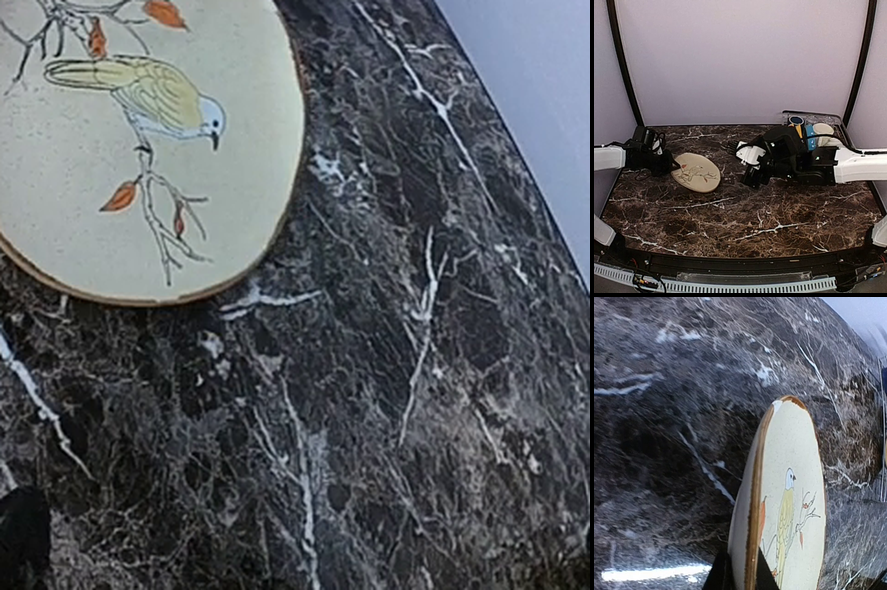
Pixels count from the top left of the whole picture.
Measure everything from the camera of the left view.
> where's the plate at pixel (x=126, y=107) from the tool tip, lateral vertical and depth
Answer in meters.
0.095 to the left, 0.008 up and 0.226 forward
